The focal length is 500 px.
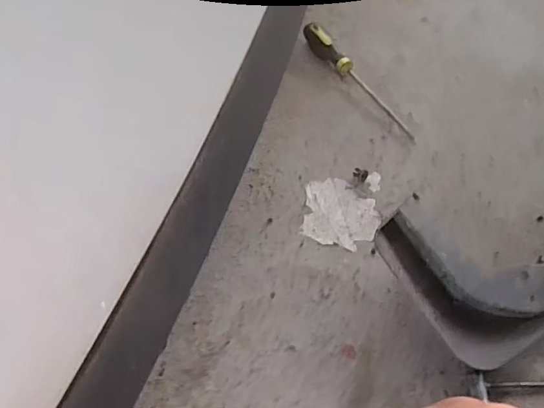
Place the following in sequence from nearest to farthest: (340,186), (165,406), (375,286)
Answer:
(165,406) < (375,286) < (340,186)

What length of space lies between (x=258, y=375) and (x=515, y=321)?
29.8cm

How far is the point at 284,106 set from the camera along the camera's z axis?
0.750m

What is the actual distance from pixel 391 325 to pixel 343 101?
0.341 meters

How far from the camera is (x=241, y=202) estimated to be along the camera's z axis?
663 mm

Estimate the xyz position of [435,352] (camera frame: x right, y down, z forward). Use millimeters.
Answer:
(189, 171, 575)

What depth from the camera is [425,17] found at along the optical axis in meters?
0.810

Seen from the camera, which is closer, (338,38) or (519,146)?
(519,146)

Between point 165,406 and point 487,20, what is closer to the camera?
point 165,406

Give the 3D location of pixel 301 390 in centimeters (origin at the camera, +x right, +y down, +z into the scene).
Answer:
(3.3, 21.2, 56.4)

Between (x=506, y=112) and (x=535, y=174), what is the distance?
0.103 m

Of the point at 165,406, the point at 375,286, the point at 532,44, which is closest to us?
the point at 165,406

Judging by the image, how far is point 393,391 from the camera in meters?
0.559

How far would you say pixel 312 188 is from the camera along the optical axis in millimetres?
675

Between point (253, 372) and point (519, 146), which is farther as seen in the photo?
point (519, 146)

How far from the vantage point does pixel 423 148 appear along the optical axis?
69.8 cm

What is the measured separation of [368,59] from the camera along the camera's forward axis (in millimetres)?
779

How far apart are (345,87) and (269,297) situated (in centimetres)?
34.8

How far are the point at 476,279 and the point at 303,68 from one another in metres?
0.410

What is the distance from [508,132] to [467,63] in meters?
0.134

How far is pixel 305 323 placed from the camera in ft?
1.955

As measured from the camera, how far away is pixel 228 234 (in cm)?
64.2

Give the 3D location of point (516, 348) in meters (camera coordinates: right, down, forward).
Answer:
(0.278, 0.165, 0.565)
